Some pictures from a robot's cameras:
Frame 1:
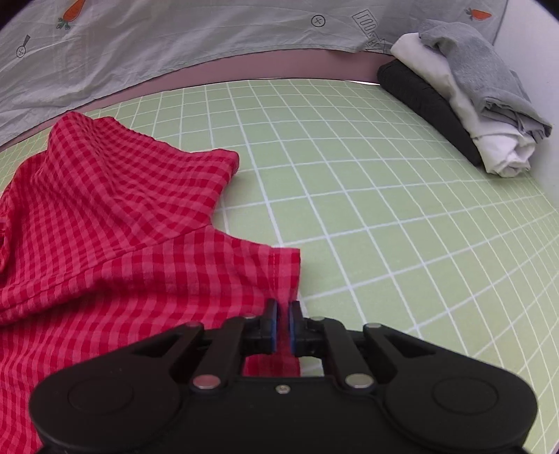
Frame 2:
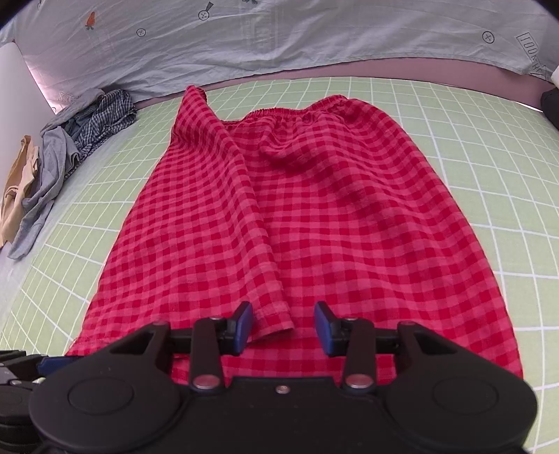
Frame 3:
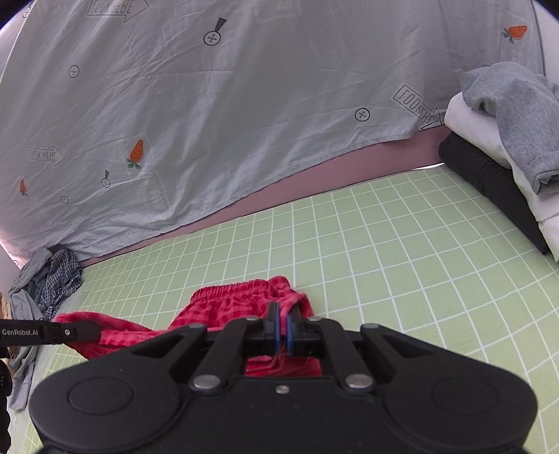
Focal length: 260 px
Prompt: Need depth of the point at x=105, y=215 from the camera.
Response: 0.557 m.

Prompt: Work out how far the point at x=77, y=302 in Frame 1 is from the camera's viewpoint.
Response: 0.128 m.

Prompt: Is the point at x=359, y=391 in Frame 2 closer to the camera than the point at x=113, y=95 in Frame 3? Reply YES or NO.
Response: YES.

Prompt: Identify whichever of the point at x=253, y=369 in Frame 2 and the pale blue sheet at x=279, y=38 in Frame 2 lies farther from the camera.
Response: The pale blue sheet at x=279, y=38 in Frame 2.

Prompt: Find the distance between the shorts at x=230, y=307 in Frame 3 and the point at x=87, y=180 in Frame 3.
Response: 0.531 m.

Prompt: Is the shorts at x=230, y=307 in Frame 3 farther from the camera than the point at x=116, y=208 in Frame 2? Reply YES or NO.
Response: NO.

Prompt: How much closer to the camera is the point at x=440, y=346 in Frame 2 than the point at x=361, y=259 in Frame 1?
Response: 0.125 m.

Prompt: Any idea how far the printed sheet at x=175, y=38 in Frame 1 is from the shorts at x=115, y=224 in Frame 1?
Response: 0.358 m.

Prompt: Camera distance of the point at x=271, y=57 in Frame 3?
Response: 0.344 m.

